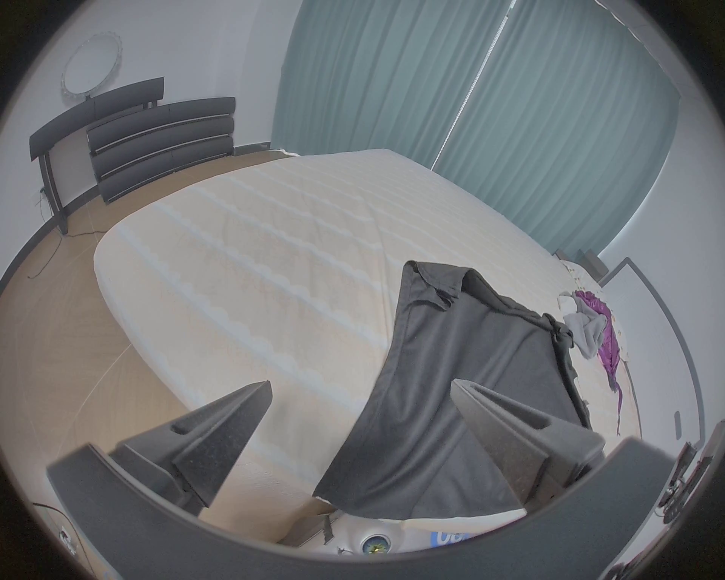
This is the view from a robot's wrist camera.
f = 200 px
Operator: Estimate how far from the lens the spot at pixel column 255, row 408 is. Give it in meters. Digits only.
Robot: 0.076
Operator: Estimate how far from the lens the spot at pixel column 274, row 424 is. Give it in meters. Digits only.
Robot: 0.139
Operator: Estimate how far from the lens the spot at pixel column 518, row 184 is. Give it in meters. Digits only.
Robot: 1.130
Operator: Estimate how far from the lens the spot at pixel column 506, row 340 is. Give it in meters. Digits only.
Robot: 0.287
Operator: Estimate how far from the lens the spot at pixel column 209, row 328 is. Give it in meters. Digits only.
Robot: 0.165
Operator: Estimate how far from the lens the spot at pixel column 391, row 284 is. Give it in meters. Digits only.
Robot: 0.286
